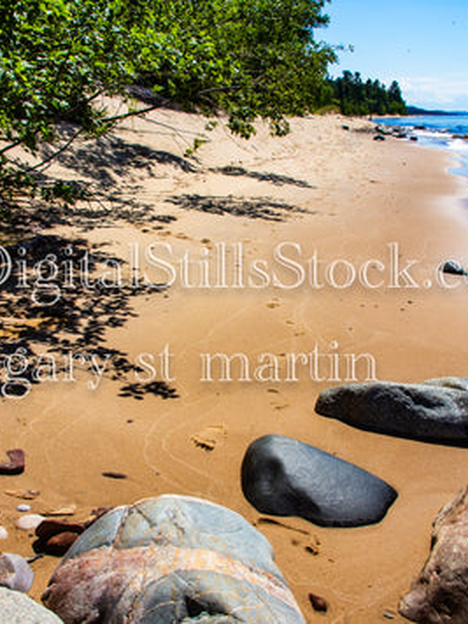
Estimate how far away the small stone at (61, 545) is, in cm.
300.4
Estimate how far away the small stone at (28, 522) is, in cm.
323.0
